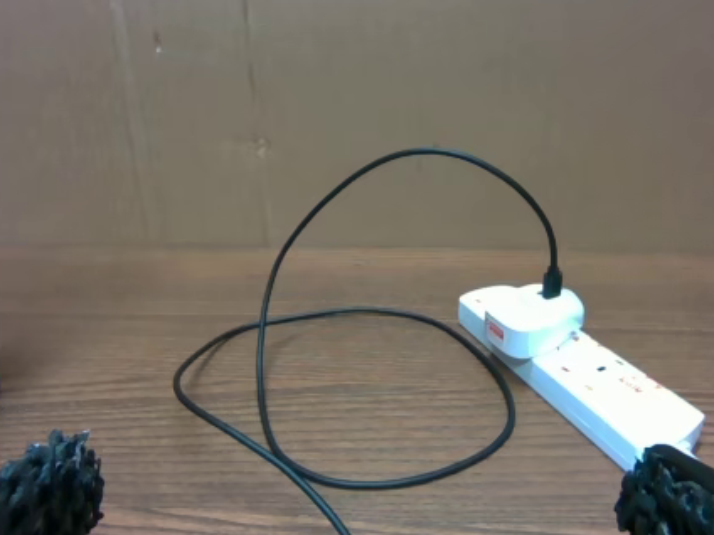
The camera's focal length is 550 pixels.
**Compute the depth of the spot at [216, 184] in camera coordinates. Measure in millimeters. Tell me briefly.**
The camera is separated from the spot at [216, 184] by 624 millimeters.

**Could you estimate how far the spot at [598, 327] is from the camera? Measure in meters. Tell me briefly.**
The depth of the spot at [598, 327] is 0.459 meters.

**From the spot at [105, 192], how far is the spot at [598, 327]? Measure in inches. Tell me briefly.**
The distance of the spot at [105, 192] from the spot at [598, 327] is about 21.7 inches.

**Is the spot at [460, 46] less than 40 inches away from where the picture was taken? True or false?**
true

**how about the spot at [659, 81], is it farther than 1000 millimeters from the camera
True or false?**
false

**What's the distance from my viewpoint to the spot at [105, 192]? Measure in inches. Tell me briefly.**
In camera coordinates, the spot at [105, 192] has a depth of 25.4 inches.

